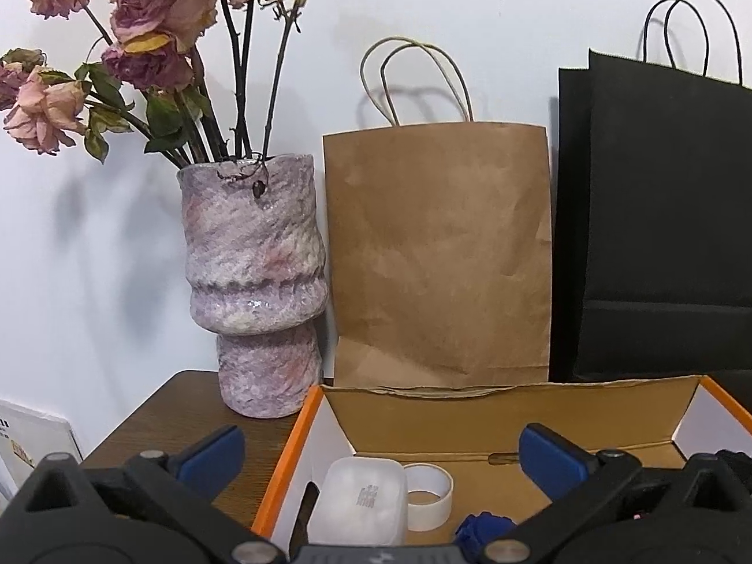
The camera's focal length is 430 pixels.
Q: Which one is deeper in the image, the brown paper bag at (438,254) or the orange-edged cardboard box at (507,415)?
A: the brown paper bag
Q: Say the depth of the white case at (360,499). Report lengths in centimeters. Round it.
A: approx. 19 cm
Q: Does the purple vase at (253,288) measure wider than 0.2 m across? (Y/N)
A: N
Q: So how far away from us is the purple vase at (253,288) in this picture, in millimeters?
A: approx. 341 mm
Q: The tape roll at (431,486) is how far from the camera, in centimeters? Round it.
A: approx. 28 cm
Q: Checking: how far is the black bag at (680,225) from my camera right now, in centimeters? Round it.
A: approx. 28 cm
